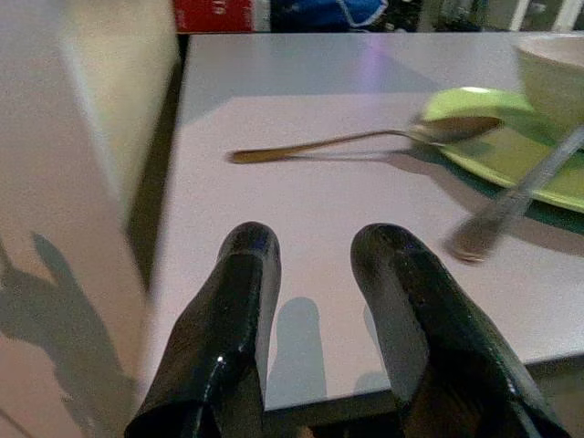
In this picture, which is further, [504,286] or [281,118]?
[281,118]

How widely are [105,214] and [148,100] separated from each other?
0.669 feet

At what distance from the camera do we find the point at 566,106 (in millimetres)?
245

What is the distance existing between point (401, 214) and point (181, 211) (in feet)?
0.408

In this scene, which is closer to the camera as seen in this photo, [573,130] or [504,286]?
[504,286]

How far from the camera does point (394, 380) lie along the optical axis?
0.258 feet

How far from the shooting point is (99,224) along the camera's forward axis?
26.2 cm

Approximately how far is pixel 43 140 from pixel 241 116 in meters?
0.158

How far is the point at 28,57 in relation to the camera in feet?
0.633

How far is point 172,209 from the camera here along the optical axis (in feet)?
0.683

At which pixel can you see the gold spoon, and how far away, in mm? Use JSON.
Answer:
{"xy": [347, 141], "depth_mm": 283}

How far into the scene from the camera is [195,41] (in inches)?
23.57

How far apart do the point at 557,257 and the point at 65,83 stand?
278mm

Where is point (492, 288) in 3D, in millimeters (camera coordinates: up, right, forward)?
(-32, 91, 163)

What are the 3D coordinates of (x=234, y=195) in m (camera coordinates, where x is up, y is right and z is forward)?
(0.012, -0.032, 0.222)

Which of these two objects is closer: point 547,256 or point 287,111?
point 547,256

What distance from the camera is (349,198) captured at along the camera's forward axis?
0.223 metres

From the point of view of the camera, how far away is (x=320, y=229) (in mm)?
196
